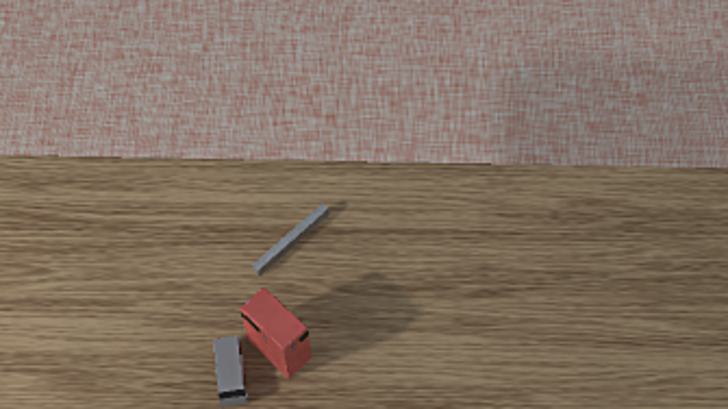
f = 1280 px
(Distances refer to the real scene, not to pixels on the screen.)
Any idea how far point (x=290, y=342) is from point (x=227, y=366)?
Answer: Roughly 7.5 cm
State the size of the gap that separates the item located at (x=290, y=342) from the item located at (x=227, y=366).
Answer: Roughly 0.7 cm
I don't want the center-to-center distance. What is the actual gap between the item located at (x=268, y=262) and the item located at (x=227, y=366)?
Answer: Roughly 6.7 cm
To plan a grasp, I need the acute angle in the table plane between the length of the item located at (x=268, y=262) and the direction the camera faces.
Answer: Roughly 46 degrees
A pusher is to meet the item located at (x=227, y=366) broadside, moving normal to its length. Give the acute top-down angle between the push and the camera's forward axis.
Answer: Roughly 81 degrees
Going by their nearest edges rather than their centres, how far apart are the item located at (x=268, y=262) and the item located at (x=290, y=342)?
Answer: Roughly 4.2 cm
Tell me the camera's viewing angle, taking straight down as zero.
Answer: Roughly 28 degrees
